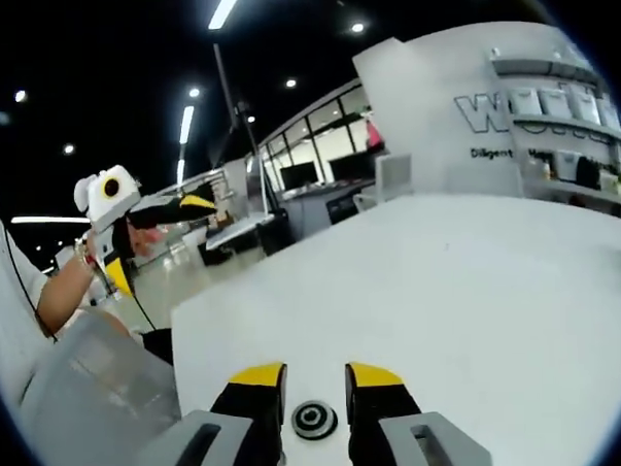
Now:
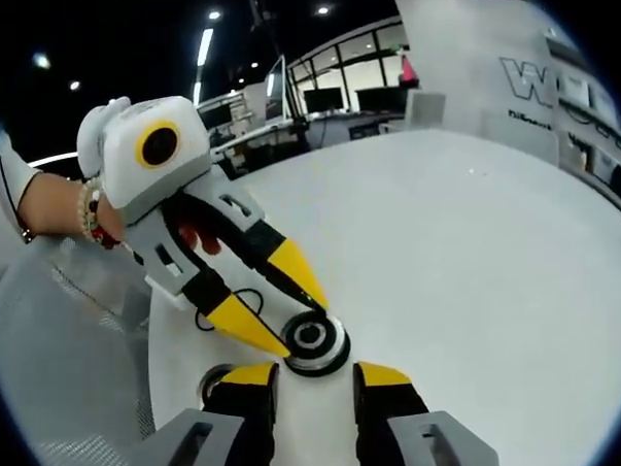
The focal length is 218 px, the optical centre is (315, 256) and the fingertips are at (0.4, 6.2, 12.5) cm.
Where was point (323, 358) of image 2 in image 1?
[320, 429]
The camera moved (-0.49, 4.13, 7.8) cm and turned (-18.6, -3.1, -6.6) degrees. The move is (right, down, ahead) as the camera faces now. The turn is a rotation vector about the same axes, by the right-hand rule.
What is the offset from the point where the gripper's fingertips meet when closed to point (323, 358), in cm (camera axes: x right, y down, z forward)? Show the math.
Same point in image 1: (320, 429)
Lens distortion: too large to triangulate
Depth ≈ 11.3 cm
Right of the camera ≈ 0.4 cm
Down from the camera ≈ 5.8 cm
From the fingertips = (right, down, depth) - fingertips = (0.4, 5.8, 11.3) - (0.4, 6.2, 12.5) = (0.0, -0.4, -1.2) cm
Between the fingers? yes
